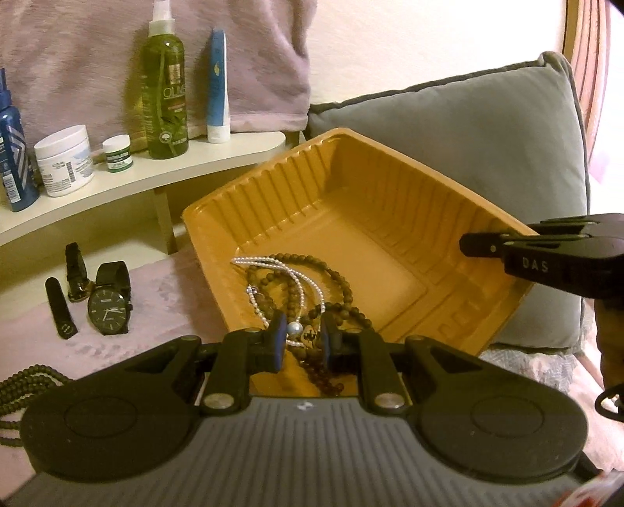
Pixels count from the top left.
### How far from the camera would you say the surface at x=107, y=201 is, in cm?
22.3 centimetres

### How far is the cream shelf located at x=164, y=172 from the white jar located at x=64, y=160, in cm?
10.6 centimetres

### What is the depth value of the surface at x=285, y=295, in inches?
10.2 inches

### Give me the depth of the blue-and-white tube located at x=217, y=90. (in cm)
27.2 centimetres

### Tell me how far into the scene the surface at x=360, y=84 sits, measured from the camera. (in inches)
18.0 inches

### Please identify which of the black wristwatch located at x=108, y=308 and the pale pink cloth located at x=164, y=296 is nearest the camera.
the black wristwatch

